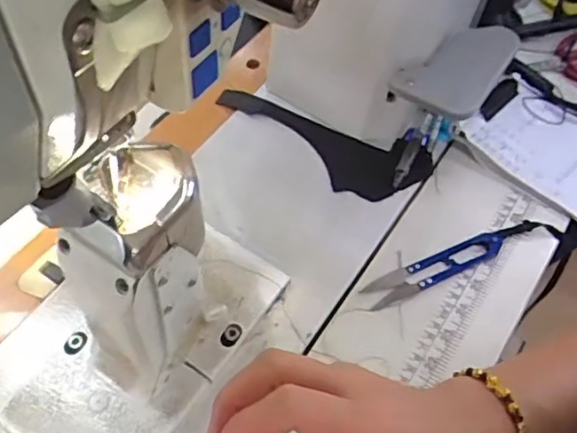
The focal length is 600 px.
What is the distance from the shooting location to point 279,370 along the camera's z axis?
25.5 centimetres

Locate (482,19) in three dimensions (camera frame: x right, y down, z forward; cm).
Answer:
(20.9, -21.2, 64.4)

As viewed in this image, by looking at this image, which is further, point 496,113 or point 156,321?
point 496,113

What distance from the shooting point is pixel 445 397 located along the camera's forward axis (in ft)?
0.975

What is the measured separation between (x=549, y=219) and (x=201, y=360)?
302 millimetres

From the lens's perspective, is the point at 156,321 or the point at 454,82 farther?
the point at 454,82

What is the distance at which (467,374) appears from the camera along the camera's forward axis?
330 mm

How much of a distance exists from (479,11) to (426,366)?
38.3cm

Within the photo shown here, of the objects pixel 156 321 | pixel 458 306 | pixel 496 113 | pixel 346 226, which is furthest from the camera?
pixel 496 113

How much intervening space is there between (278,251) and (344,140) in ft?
0.443

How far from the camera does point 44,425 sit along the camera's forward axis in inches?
15.54

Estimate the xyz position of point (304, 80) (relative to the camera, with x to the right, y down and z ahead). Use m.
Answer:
(0.014, -0.120, 0.528)

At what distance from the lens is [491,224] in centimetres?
50.2

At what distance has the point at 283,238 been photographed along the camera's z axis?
489 mm

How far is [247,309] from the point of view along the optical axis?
44.8cm

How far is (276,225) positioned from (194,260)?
0.173 m

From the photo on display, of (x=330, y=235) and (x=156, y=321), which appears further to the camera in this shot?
(x=330, y=235)

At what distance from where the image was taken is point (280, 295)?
461 mm

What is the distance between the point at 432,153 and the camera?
1.800 feet

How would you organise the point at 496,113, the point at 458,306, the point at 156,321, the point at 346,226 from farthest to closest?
the point at 496,113
the point at 346,226
the point at 458,306
the point at 156,321

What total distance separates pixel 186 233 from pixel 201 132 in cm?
33.2

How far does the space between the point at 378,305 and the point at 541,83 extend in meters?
0.296

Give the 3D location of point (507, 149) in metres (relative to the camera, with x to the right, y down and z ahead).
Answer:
(0.196, -0.060, 0.536)
